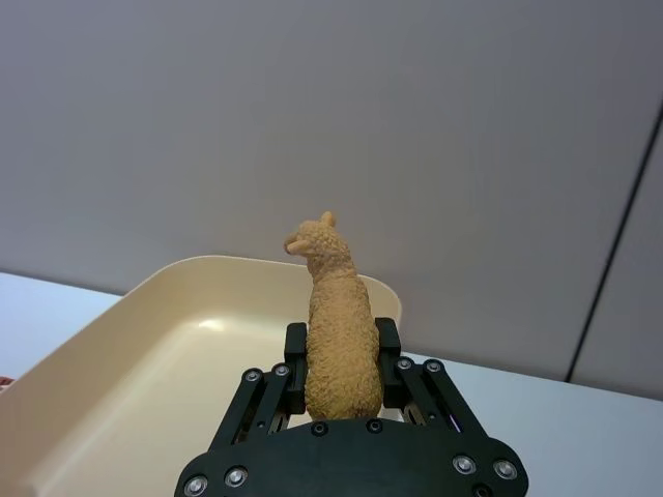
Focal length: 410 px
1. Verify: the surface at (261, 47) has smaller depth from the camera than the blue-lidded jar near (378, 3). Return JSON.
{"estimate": null}
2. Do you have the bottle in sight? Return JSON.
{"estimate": false}
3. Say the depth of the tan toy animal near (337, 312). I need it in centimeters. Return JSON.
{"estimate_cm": 16.1}
